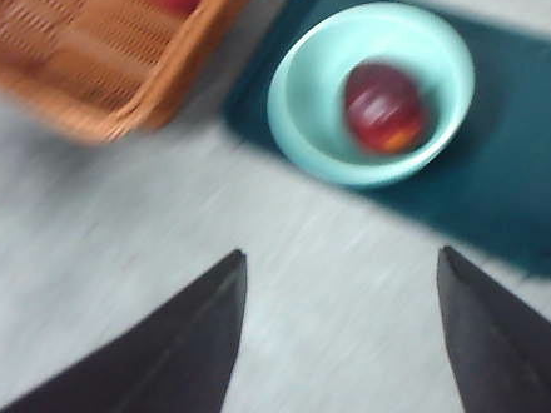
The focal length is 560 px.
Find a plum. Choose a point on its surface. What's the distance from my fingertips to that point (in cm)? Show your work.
Where the fingertips would meet: at (343, 266), depth ≈ 12.3 cm
Plum: at (383, 108), depth ≈ 33.9 cm
Forward = object depth - fingertip depth = 33.9 - 12.3 = 21.6 cm
Right of the fingertips ≈ 2.6 cm
Down from the fingertips ≈ -4.3 cm
Straight-line distance = sqrt(forward^2 + right^2 + down^2) = sqrt(21.6^2 + 2.6^2 + (-4.3)^2) = 22.2 cm
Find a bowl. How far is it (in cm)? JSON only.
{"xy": [402, 35], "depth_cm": 37.5}
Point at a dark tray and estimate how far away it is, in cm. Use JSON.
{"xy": [517, 188], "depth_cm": 35.8}
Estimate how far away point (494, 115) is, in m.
0.383
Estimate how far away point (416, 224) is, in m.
0.365
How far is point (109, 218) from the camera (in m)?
0.414
